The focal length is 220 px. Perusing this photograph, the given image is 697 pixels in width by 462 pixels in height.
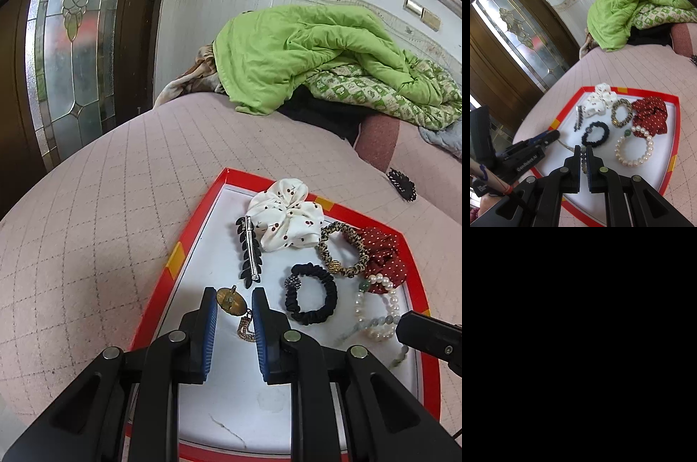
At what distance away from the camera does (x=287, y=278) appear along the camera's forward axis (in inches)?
6.93

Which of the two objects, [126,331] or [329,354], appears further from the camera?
[126,331]

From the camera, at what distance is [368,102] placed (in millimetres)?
439

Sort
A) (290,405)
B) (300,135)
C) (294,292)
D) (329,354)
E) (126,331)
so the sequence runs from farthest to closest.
(300,135)
(294,292)
(126,331)
(290,405)
(329,354)

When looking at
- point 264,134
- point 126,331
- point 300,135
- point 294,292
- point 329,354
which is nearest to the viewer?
point 329,354

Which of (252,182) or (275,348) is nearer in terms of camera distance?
(275,348)

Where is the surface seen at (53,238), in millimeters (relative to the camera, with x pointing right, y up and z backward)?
(-189, -6, -175)

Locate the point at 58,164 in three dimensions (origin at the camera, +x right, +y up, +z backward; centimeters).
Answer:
(-58.0, 23.1, -54.3)

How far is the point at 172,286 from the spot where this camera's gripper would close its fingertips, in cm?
5.3

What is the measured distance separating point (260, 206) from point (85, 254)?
0.175 metres

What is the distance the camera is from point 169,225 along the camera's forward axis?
8.47 inches

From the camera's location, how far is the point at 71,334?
0.399ft

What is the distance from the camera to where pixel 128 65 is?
0.608m

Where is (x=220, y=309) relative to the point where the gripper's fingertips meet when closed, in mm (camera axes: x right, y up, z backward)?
(-11, -20, -29)

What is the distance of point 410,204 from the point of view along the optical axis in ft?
1.284

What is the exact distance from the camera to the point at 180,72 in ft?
2.753

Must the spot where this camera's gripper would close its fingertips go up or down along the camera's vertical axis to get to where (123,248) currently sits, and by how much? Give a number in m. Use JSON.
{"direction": "up", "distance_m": 0.023}

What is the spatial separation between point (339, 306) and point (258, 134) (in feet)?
1.219

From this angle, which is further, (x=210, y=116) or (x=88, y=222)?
(x=210, y=116)

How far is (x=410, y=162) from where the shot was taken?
463 millimetres

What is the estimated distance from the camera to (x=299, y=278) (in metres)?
0.173

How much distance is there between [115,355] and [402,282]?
0.259m

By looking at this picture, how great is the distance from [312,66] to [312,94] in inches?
3.46

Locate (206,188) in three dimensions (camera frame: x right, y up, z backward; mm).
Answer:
(-30, 53, -269)

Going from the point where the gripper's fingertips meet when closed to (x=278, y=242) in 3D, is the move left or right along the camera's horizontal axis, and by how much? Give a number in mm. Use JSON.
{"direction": "right", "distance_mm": 38}

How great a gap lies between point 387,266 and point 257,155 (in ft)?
0.882

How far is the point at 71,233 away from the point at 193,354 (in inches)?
7.62
